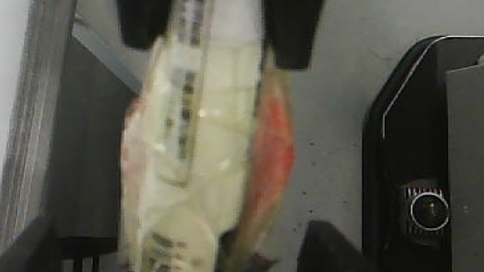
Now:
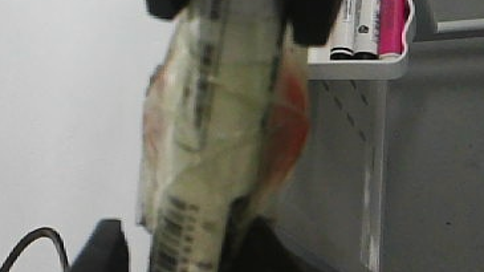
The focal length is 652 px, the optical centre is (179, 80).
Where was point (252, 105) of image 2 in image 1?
moved
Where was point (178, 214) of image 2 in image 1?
moved
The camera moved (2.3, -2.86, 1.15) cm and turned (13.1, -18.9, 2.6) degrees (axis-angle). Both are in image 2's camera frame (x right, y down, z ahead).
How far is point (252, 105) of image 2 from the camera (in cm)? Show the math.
Same point in image 1: it moved, so can't triangulate
Depth ≈ 9.5 cm
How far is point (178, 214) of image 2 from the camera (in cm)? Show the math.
Same point in image 1: it moved, so can't triangulate
Depth ≈ 10.1 cm
